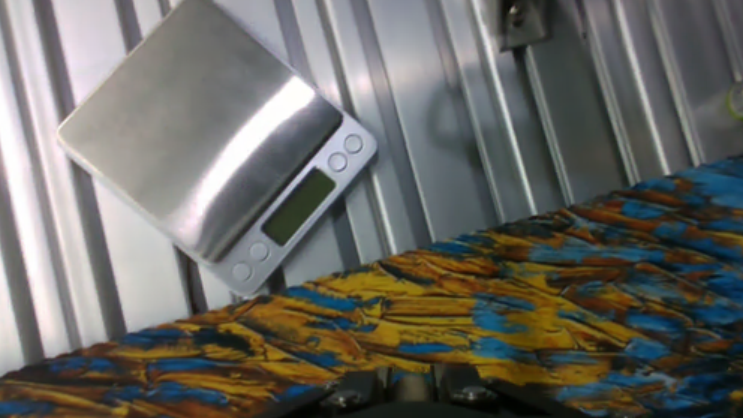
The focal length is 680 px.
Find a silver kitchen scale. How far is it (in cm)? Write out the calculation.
Position in the image: (205, 132)
Endpoints: (122, 63), (313, 222)
Size in pixels = sqrt((313 - 122)^2 + (222 - 63)^2) = 249 px
True size ≈ 12.1 cm
Depth = focal length * true size / size in pixels = 680 * 12.1 / 249 = 33.0 cm
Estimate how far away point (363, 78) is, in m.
0.363
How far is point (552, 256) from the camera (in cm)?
36.2
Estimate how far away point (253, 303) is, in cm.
34.2
